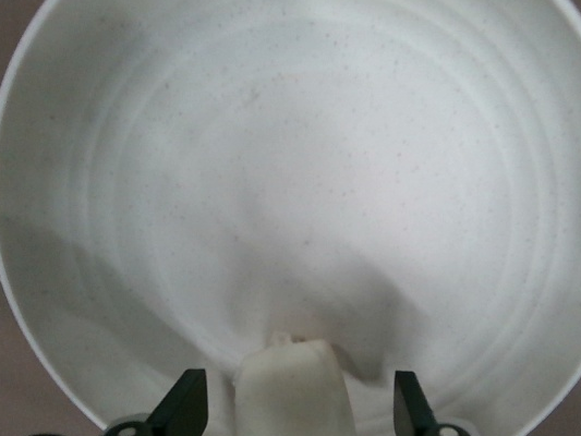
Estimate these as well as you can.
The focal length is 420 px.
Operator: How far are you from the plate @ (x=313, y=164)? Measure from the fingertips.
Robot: 9.2 centimetres
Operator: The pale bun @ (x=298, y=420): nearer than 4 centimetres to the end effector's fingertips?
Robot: yes
